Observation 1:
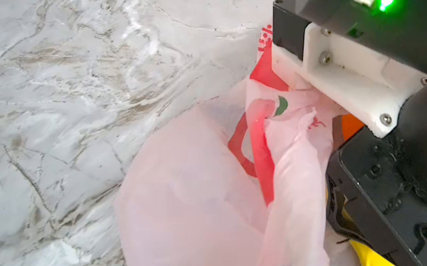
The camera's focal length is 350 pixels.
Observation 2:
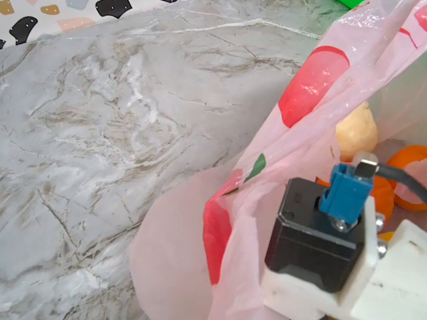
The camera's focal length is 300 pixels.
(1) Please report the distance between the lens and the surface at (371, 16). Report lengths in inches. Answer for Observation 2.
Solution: 7
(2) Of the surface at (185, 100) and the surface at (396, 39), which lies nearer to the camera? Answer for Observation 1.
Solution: surface at (396, 39)
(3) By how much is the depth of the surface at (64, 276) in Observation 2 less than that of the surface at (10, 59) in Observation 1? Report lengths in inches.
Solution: 6
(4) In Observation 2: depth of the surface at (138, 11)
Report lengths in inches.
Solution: 23
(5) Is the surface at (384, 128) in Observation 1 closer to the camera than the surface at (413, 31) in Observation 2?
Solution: yes
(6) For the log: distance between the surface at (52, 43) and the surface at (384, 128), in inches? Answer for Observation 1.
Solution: 16
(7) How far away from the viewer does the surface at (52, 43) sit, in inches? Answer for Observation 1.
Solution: 17
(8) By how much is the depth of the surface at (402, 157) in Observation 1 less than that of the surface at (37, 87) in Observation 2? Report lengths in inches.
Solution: 12
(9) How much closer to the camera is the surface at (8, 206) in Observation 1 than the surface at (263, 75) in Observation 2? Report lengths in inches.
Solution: 4
